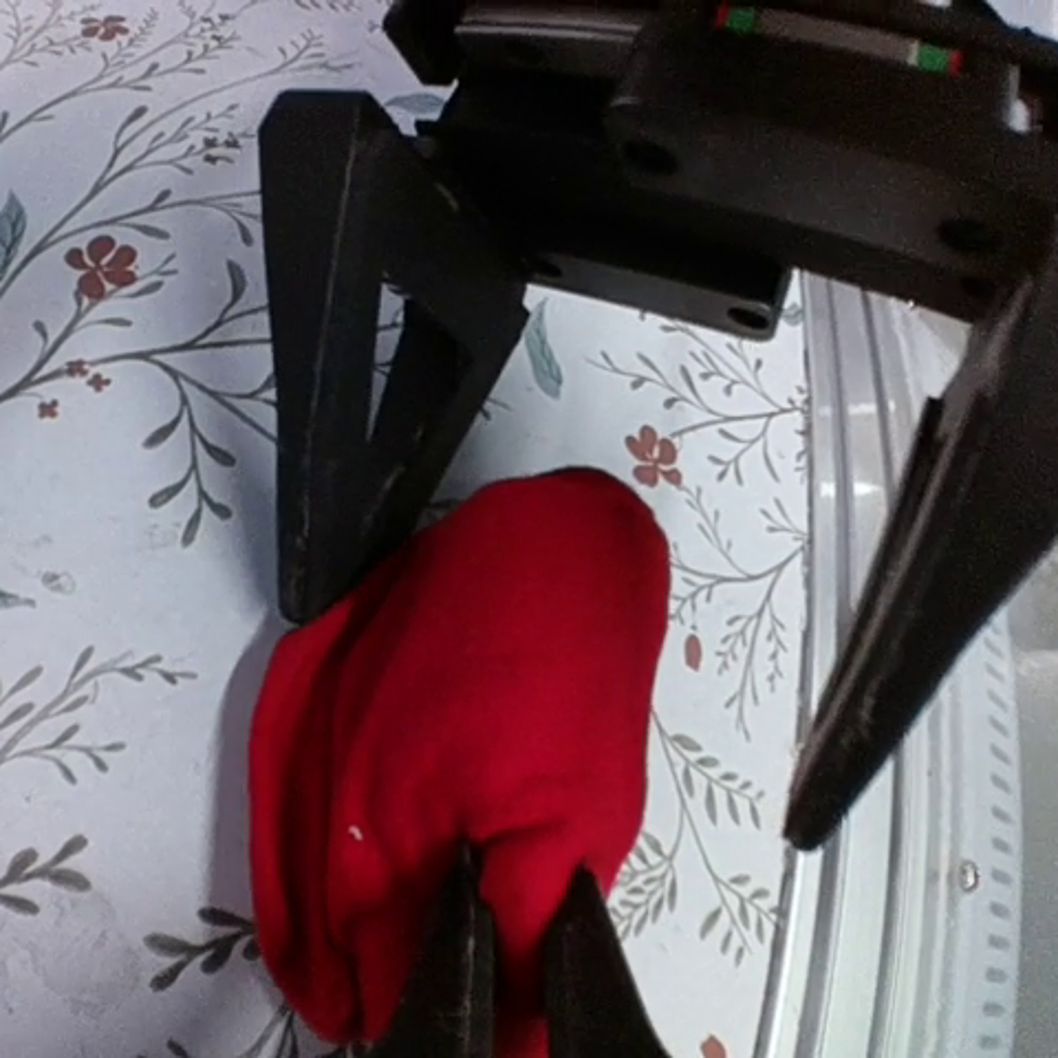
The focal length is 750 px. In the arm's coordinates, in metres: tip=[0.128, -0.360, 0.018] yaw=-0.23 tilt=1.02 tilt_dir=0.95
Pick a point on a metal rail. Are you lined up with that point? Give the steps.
Metal rail: pixel (898, 946)
Going straight down, the gripper lands at: (446, 893)
Offset right in the picture ≈ 0.128 m
Offset up in the picture ≈ -0.025 m
Picture right, in the arm's axes = (cos(yaw), sin(yaw)) = (cos(-0.23), sin(-0.23)) = (0.974, -0.228)
Picture up, in the arm's axes = (-sin(yaw), cos(yaw)) = (0.228, 0.974)
Move = offset right · picture right + offset up · picture up = 0.128 · (0.974, -0.228) + (-0.025) · (0.228, 0.974) = (0.119, -0.054) m
Goal = tip + move = (0.128, -0.360) + (0.119, -0.054) = (0.247, -0.414) m
Length of the move = √(0.119² + (-0.054)²) = 0.131 m
Lined up (within 0.02 m)? 0.131 ≥ 0.02, so no
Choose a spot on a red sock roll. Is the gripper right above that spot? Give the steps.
Red sock roll: pixel (457, 726)
Going straight down, the gripper lands at: (446, 893)
Offset right in the picture ≈ -0.015 m
Offset up in the picture ≈ 0.021 m
Picture right, in the arm's axes = (cos(yaw), sin(yaw)) = (cos(-0.23), sin(-0.23)) = (0.974, -0.228)
Picture up, in the arm's axes = (-sin(yaw), cos(yaw)) = (0.228, 0.974)
Move = offset right · picture right + offset up · picture up = -0.015 · (0.974, -0.228) + 0.021 · (0.228, 0.974) = (-0.010, 0.024) m
Goal = tip + move = (0.128, -0.360) + (-0.010, 0.024) = (0.118, -0.336) m
Length of the move = √((-0.010)² + 0.024²) = 0.026 m
Lined up (within 0.02 m)? 0.026 ≥ 0.02, so no
